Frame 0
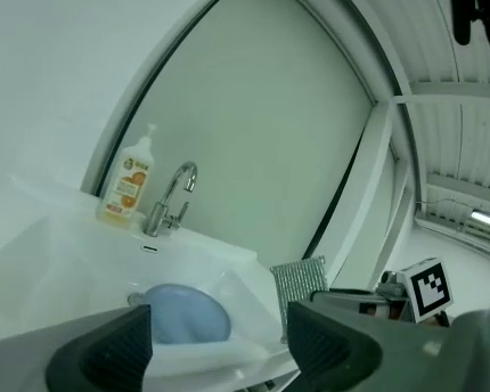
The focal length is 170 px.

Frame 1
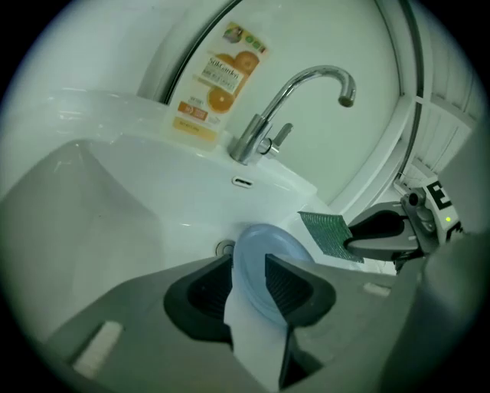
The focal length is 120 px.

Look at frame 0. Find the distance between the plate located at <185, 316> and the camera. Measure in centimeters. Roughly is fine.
~37 centimeters.
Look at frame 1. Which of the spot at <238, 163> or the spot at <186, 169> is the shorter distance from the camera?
The spot at <186, 169>.
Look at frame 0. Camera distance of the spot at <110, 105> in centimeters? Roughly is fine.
~39 centimeters.
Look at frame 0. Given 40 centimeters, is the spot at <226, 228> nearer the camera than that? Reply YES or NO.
NO.
